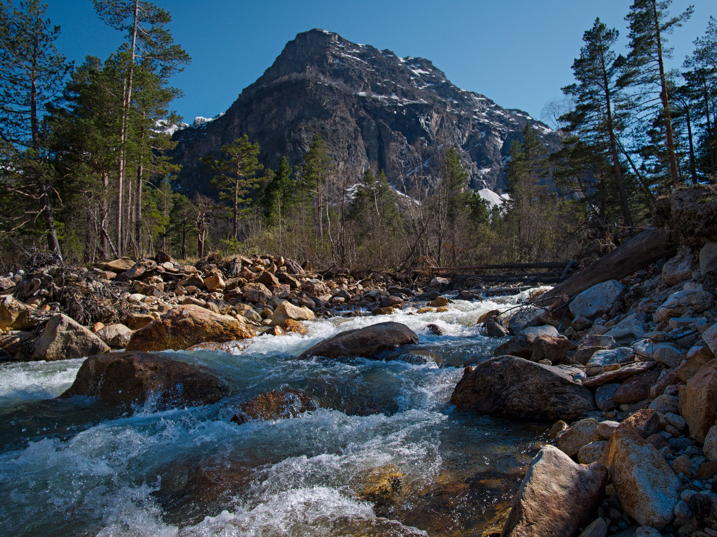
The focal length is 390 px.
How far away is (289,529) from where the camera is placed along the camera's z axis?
7.48ft

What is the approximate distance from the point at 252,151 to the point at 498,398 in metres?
31.5

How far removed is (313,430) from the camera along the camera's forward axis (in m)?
3.65

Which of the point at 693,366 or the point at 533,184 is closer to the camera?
the point at 693,366

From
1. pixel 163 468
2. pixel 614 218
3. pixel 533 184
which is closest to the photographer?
pixel 163 468

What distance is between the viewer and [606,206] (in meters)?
21.8

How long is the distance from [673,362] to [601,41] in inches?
863

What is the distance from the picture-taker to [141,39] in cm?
1875

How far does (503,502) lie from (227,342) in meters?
5.99

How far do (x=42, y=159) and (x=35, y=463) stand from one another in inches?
651

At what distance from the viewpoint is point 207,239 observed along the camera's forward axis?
25719 mm

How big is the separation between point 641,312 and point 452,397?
2801mm

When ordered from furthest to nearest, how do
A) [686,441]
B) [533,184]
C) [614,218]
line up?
[533,184] → [614,218] → [686,441]

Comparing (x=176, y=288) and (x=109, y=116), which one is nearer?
(x=176, y=288)

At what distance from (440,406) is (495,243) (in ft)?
73.6

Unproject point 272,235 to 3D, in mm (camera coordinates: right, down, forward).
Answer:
(-4110, -1608, 18895)

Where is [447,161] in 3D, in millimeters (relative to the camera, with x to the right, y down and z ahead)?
(4426, -5262, 19000)

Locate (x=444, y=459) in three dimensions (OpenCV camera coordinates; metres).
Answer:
(0.65, 1.44, 2.91)

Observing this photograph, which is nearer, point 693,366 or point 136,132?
point 693,366

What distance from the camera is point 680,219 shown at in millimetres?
4704

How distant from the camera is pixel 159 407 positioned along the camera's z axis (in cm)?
433

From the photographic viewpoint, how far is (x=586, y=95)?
62.7 ft

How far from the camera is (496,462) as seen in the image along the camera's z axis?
279cm
